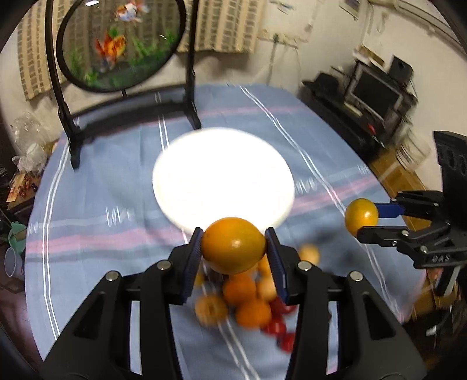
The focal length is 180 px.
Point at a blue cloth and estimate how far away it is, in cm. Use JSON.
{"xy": [98, 219], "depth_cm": 25.1}
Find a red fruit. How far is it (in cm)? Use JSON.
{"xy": [276, 327], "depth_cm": 17.5}
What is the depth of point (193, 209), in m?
0.295
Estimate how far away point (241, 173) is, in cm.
35.8
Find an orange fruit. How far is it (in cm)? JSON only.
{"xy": [232, 244], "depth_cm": 9.8}
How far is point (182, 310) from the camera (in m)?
0.195
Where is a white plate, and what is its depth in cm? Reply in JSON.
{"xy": [211, 174], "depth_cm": 34.6}
